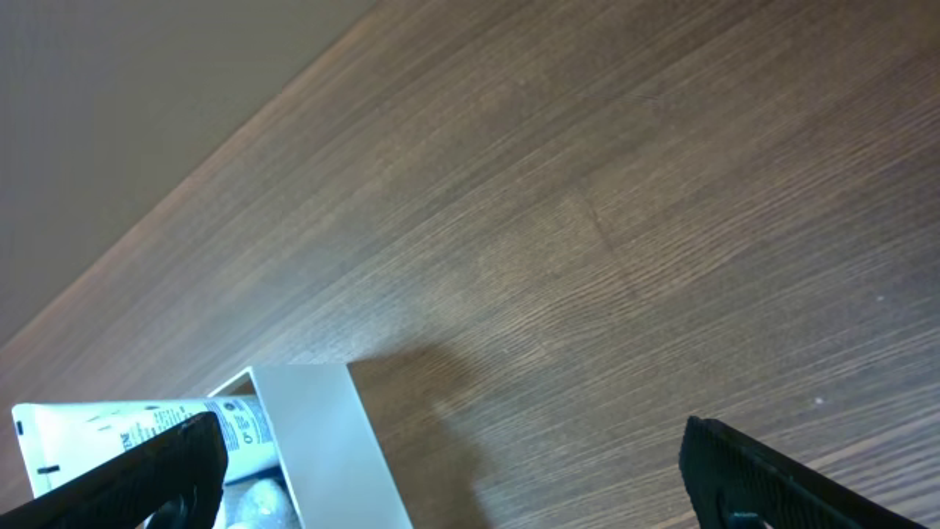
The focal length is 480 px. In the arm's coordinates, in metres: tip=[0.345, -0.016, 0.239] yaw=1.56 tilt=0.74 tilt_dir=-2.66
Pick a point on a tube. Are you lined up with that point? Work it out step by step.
Tube: at (74, 435)
Spot straight below the gripper: (614, 387)
Error right in the image ~ -0.239 m
Error up in the image ~ -0.023 m
Image right, in the arm's axes = (cos(yaw), sin(yaw)) = (cos(1.56), sin(1.56)) = (0.011, 1.000)
Image up, in the arm's axes = (-sin(yaw), cos(yaw)) = (-1.000, 0.011)
Move = error right * image right + error up * image up = -0.239 * (0.011, 1.000) + (-0.023) * (-1.000, 0.011) = (0.020, -0.239) m
Goal = tip + move = (0.345, -0.016) + (0.020, -0.239) = (0.365, -0.255) m
Distance to move = sqrt(0.020**2 + (-0.239)**2) = 0.240 m
Lined up (within 0.02 m)? 0.240 >= 0.02, so no
